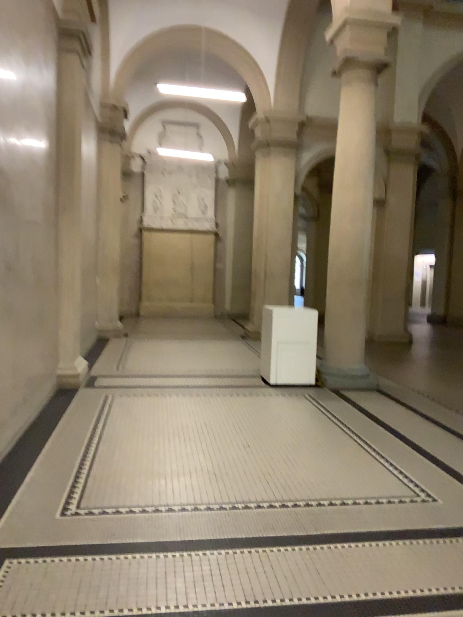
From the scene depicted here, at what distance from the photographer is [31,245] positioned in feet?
14.9

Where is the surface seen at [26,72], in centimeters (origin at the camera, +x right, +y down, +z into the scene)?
(-161, -183, 399)

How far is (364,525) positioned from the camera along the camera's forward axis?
3.01 m

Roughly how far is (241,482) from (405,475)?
123 cm

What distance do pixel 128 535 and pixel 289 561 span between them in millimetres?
891

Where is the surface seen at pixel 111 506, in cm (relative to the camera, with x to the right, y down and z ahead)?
(-75, 123, 314)

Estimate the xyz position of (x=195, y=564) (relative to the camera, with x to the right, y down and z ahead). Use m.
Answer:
(-0.19, 1.29, 2.57)

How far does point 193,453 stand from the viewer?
406cm

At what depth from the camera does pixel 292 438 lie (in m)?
4.47

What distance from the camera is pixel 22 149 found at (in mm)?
4098

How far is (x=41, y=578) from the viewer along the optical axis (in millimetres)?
2400

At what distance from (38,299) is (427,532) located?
3772 millimetres

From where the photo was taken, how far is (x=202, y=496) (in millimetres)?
3312

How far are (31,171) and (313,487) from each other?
337cm

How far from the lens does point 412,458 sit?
4.11m

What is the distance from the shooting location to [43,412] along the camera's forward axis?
4.96 metres

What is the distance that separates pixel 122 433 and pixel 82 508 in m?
1.34
